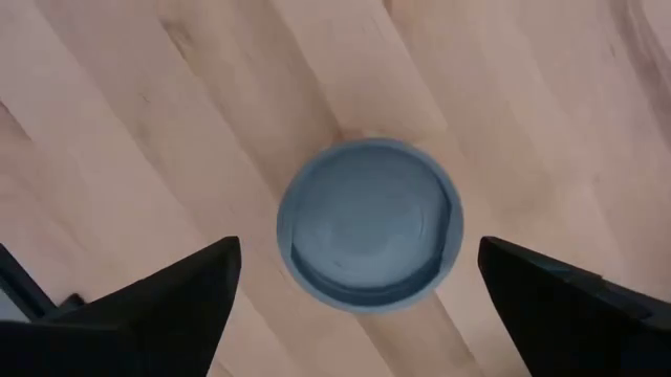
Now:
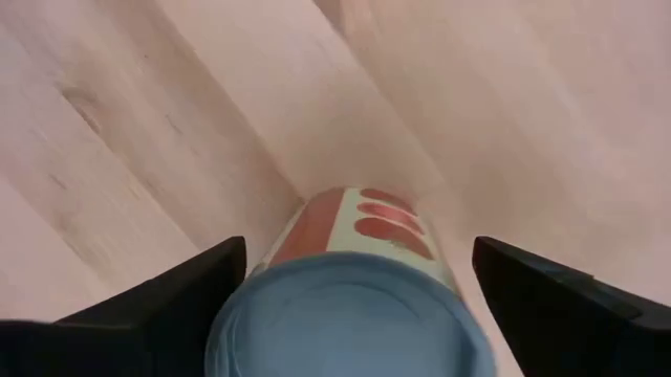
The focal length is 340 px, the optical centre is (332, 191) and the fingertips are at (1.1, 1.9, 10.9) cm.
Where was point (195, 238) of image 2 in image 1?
[251, 153]
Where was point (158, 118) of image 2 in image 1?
[241, 57]
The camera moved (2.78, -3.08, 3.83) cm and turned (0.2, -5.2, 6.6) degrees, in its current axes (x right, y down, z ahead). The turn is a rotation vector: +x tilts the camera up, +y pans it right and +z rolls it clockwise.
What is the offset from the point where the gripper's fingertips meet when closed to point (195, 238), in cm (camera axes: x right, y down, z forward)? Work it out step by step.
Match in image 1: (251, 153)
Lens distortion: small
With the camera's turn undone = (251, 153) rotated by (-0.2, 5.2, -6.6) degrees = (279, 162)
Parallax in x = 279 - 195 = 84 px
Pixels from centre = 279 - 332 = -53 px
Depth = (focal length · move right - pixels from centre · move ahead) / parallax = (340 · 2.78 - (-53) · 3.83) / 84 = (945.2 - (-202.99)) / 84 = 1148.19 / 84 = 13.7 cm
Right of the camera = (x - centre x) · depth / focal length = (195 - 332) · 13.7 / 340 = -5.5 cm
Down from the camera = (y - centre y) · depth / focal length = (238 - 191) · 13.7 / 340 = 1.9 cm
Offset = (right, down, depth) - fingertips = (-5.5, 1.9, 13.7) - (1.1, 1.9, 10.9) = (-6.6, 0.0, 2.8) cm
Would the fingertips close on that exact spot? no
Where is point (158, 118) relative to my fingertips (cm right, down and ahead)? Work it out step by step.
Match in image 1: (241, 57)
Lens distortion: small
With the camera's turn undone = (241, 57) rotated by (-0.2, 5.2, -6.6) degrees = (259, 71)
Parallax in x = 259 - 158 = 101 px
Pixels from centre = 259 - 332 = -73 px
Depth = (focal length · move right - pixels from centre · move ahead) / parallax = (340 · 2.78 - (-73) · 3.83) / 101 = (945.2 - (-279.59)) / 101 = 1224.79 / 101 = 12.1 cm
Right of the camera = (x - centre x) · depth / focal length = (158 - 332) · 12.1 / 340 = -6.2 cm
Down from the camera = (y - centre y) · depth / focal length = (118 - 191) · 12.1 / 340 = -2.6 cm
Offset = (right, down, depth) - fingertips = (-6.2, -2.6, 12.1) - (1.1, 1.9, 10.9) = (-7.3, -4.5, 1.2) cm
Would the fingertips close on that exact spot? no
